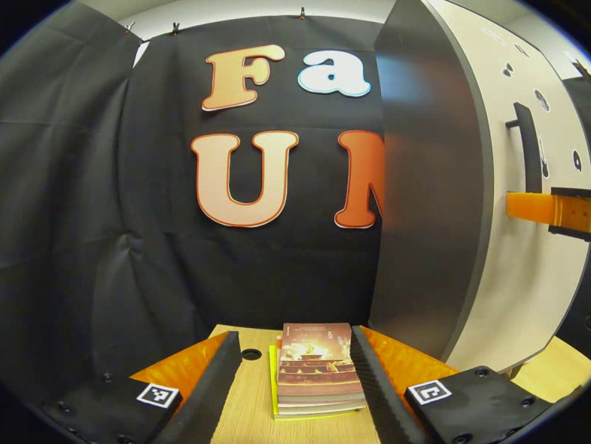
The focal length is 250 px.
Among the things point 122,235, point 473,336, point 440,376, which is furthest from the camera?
point 122,235

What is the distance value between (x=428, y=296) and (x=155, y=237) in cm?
82.6

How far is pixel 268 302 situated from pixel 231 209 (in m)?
0.371

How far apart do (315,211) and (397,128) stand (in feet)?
1.189

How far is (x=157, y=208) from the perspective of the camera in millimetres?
745

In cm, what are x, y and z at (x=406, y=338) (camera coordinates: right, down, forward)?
(19.7, 23.0, 34.5)

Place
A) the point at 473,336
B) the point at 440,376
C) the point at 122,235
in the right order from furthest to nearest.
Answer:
the point at 122,235 → the point at 473,336 → the point at 440,376

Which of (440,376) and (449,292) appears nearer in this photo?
(440,376)

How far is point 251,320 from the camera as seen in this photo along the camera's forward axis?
2.574 ft

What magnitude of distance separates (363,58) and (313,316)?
3.476 feet

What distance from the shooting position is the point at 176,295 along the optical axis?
78.5cm

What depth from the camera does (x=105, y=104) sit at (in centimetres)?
54.5

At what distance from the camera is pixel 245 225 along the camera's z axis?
73.4 cm

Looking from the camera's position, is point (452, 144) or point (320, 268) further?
point (320, 268)

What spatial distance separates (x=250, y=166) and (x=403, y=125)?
18.57 inches

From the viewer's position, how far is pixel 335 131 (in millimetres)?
687

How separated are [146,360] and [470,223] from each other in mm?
1071

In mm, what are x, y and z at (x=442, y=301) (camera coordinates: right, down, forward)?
(197, 118, 262)

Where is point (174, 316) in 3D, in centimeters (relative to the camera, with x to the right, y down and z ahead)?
(-46.6, 41.2, 77.9)

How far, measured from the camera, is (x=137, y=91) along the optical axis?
641 millimetres

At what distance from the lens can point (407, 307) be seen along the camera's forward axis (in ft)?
1.200

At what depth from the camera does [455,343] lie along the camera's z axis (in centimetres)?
22.3
